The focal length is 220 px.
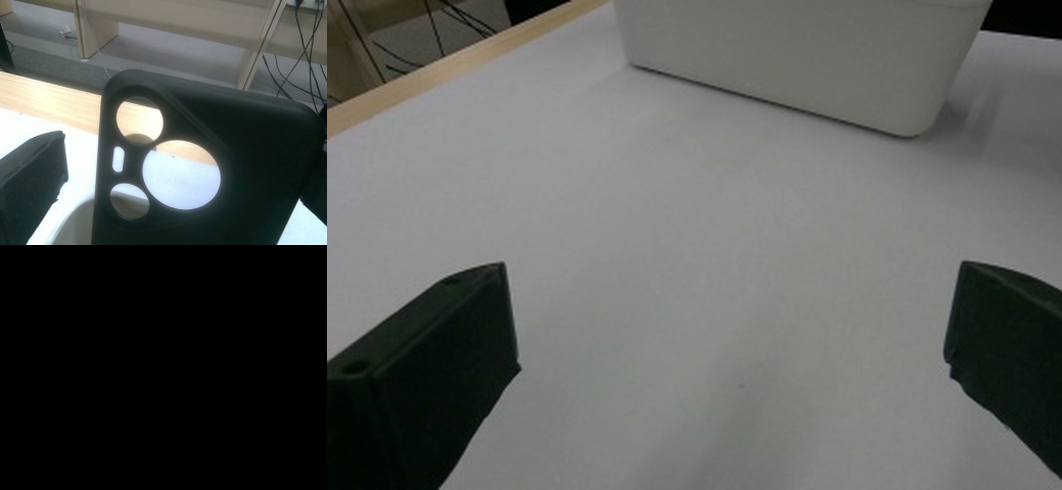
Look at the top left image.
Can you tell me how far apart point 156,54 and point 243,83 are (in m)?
0.74

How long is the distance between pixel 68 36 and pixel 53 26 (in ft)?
0.86

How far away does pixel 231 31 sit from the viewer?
134.8 centimetres

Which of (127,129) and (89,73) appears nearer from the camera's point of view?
(127,129)

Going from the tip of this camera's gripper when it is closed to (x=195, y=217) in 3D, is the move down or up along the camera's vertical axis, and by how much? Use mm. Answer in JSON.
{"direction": "down", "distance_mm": 28}

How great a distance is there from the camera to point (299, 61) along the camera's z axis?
144.3 centimetres

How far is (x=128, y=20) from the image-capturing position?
1.43 meters

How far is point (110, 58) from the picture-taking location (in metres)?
1.71

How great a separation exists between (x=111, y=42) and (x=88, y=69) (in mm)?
485

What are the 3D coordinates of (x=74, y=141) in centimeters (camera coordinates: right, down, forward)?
(-10.9, 2.3, 26.5)

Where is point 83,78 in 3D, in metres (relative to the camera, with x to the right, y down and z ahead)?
(-0.540, -0.292, 1.472)

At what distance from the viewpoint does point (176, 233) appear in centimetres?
8.5

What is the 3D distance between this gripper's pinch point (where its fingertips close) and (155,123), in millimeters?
208

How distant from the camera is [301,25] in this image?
47.06 inches

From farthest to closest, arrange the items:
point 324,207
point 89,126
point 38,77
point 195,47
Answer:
point 195,47, point 38,77, point 89,126, point 324,207

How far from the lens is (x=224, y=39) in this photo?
1.39 meters

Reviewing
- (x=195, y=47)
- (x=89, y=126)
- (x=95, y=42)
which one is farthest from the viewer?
(x=195, y=47)

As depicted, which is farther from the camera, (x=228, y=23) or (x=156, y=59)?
(x=156, y=59)

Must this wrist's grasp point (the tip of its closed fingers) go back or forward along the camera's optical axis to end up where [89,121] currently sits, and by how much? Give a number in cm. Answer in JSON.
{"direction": "forward", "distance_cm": 19.6}

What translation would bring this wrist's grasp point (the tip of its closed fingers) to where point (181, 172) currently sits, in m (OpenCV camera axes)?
(0.016, 0.050, 0.136)

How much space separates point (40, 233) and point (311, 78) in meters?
1.71

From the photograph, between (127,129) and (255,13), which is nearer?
(127,129)

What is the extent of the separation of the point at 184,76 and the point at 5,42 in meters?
1.12

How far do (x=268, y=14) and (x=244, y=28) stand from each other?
0.447 ft

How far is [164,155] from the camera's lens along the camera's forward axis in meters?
0.26

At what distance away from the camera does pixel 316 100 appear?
1502 mm

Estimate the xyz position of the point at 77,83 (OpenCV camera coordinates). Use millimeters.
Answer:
(-565, -257, 1428)
